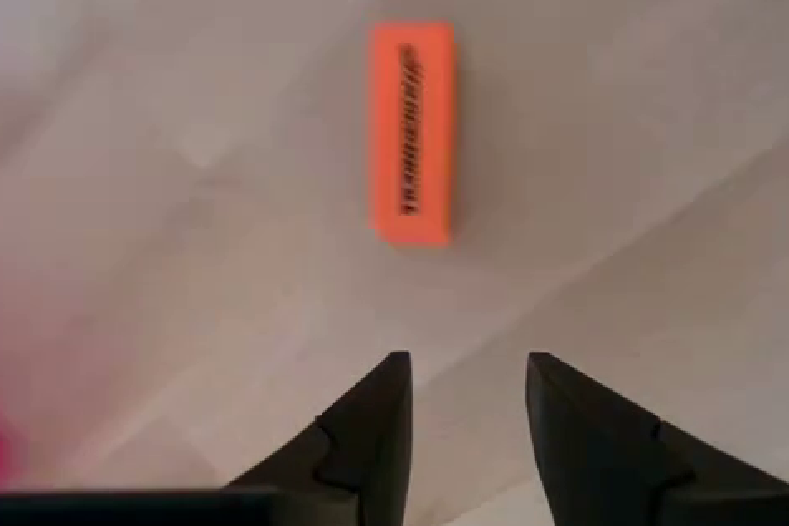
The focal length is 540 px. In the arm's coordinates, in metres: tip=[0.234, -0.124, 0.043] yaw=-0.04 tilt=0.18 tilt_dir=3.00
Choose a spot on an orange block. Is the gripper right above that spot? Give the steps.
Orange block: pixel (413, 131)
Where the gripper would land: (495, 286)
Offset right in the image ≈ -0.024 m
Offset up in the image ≈ 0.045 m
Image right, in the arm's axes = (cos(yaw), sin(yaw)) = (cos(-0.04), sin(-0.04)) = (0.999, -0.040)
Image up, in the arm's axes = (-sin(yaw), cos(yaw)) = (0.040, 0.999)
Move = offset right × image right + offset up × image up = -0.024 × (0.999, -0.040) + 0.045 × (0.040, 0.999) = (-0.022, 0.046) m
New position = tip + move = (0.234, -0.124) + (-0.022, 0.046) = (0.212, -0.078) m
Distance to move = √((-0.022)² + 0.046²) = 0.051 m
Lined up (within 0.02 m)? 0.051 ≥ 0.02, so no
